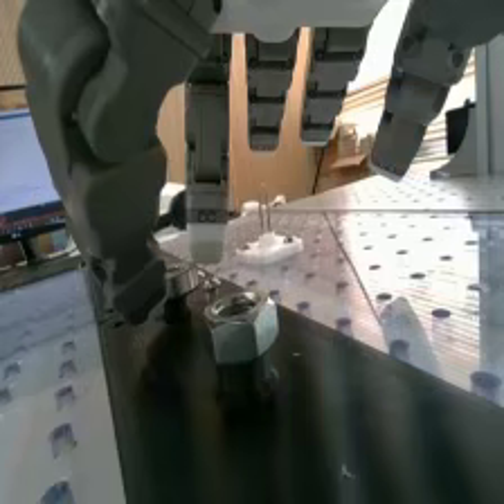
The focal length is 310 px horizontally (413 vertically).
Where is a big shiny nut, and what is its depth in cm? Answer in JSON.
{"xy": [244, 327], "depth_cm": 7.5}
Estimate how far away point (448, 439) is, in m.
0.057
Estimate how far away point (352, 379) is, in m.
0.079
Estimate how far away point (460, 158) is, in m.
0.383
